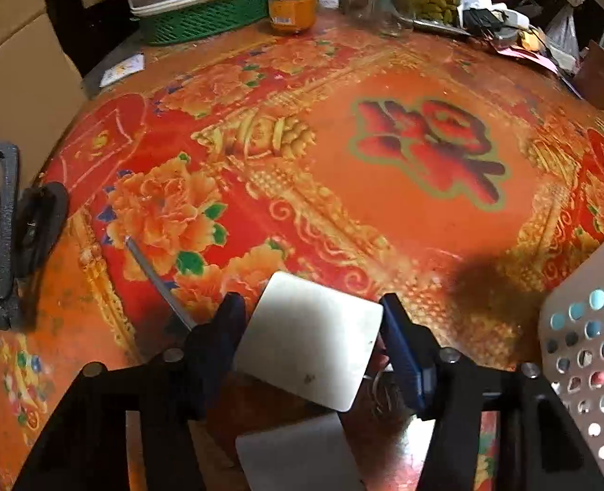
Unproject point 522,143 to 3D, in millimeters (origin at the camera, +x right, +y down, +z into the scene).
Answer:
(208, -92, 201)

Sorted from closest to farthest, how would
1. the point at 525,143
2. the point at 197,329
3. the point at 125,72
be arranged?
the point at 197,329 → the point at 525,143 → the point at 125,72

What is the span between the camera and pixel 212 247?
0.524 ft

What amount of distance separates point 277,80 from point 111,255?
208 mm

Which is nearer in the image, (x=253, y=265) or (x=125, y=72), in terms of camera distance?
(x=253, y=265)

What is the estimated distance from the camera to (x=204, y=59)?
27.5 cm

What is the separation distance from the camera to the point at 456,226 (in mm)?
162

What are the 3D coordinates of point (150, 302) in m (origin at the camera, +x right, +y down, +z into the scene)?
(-0.085, 0.033, 0.144)

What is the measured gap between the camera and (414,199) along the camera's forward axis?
0.172m

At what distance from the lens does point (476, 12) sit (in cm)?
27.0

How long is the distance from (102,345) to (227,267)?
9.1 cm

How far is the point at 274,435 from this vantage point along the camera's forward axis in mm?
91

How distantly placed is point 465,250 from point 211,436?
0.171 meters

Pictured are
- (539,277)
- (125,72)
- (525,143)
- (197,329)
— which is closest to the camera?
(197,329)

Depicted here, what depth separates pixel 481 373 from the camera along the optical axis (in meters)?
0.067

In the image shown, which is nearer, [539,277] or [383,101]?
[539,277]

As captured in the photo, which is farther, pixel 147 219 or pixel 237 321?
pixel 147 219

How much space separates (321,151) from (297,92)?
0.081m

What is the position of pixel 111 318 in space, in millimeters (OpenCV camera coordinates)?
(-111, 45, 139)

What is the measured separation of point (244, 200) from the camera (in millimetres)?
174

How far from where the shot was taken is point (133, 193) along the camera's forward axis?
180 mm

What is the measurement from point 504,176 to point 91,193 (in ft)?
1.075

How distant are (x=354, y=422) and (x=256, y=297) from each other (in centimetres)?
7.9
